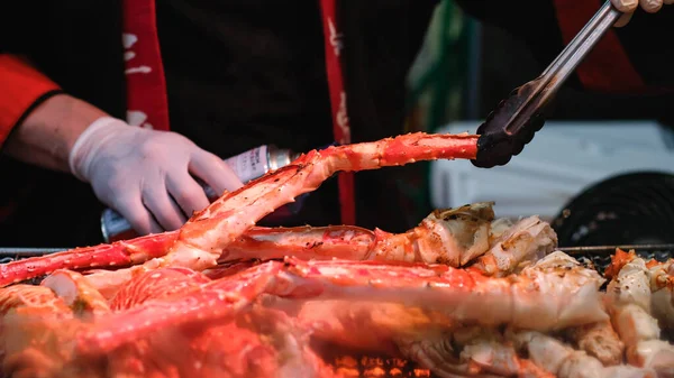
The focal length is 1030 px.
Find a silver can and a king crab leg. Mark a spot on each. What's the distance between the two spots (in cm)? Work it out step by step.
Silver can: pixel (238, 165), depth ≈ 100.2 cm
King crab leg: pixel (375, 285), depth ≈ 73.5 cm
Difference in the image plane ≈ 15.4 cm
Depth difference = 100.2 - 73.5 = 26.7 cm
Distance = sqrt(difference in the image plane^2 + depth difference^2) = sqrt(15.4^2 + 26.7^2) = 30.8 cm
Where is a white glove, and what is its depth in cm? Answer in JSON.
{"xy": [147, 173], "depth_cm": 101.3}
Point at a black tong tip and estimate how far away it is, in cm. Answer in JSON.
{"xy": [506, 131], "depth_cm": 81.7}
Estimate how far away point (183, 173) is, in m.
1.005
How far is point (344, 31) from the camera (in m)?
1.124
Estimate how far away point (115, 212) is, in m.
1.032
